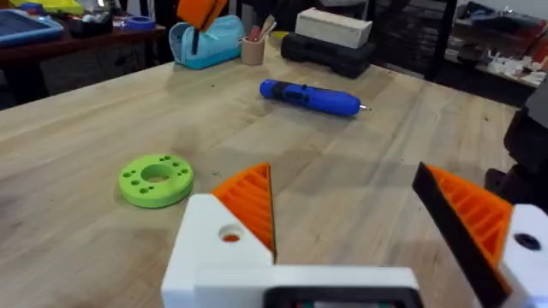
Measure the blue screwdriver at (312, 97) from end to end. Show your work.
True span: about 20.7 cm
Edge pixels: (260, 85), (361, 108)
Apparent span = sqrt((361 - 260)^2 + (108 - 85)^2) = 104 px
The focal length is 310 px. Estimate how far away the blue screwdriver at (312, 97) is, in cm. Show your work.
Distance = focal length * true span / apparent span = 310 * 20.7 / 104 = 61.7 cm
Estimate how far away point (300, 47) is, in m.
0.86
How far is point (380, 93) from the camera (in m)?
0.76
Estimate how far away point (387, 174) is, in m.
0.48
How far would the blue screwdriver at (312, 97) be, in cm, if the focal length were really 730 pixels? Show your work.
Distance = focal length * true span / apparent span = 730 * 20.7 / 104 = 145.3 cm
